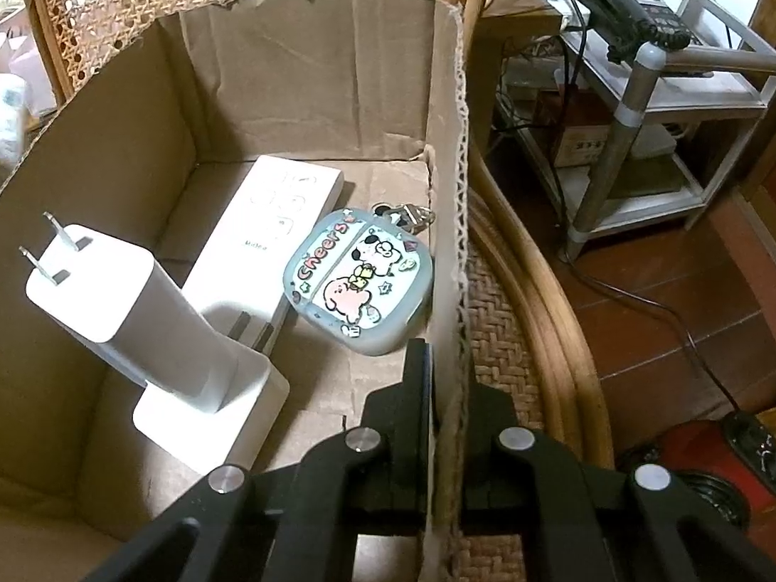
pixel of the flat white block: 210,403
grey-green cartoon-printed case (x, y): 359,281
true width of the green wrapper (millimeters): Green wrapper not visible.
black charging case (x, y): Not visible.
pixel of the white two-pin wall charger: 131,316
